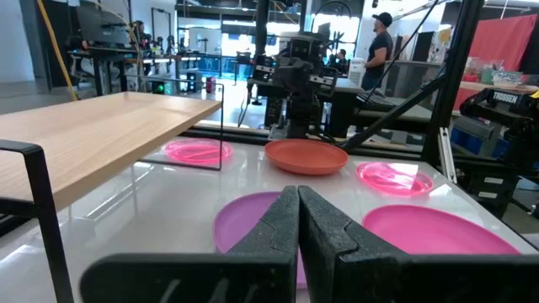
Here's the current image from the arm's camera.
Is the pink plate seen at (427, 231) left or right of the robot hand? Right
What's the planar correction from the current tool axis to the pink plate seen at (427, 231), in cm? Right by 23.1 centimeters / down by 20.2 centimeters
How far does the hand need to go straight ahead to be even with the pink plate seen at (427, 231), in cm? 25.8 centimeters
